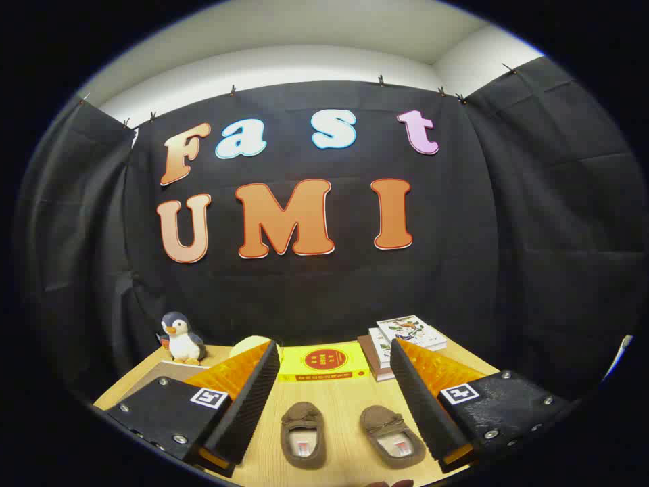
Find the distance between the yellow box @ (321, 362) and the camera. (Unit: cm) ~54.6 centimeters
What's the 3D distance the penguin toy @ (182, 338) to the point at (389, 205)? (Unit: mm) ~904 millimeters
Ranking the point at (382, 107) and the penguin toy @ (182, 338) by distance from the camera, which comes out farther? the point at (382, 107)
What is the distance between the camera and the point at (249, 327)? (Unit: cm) ~78.5 centimeters
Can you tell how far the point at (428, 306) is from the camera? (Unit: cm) ~81.7 centimeters
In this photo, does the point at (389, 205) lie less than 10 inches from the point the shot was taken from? no
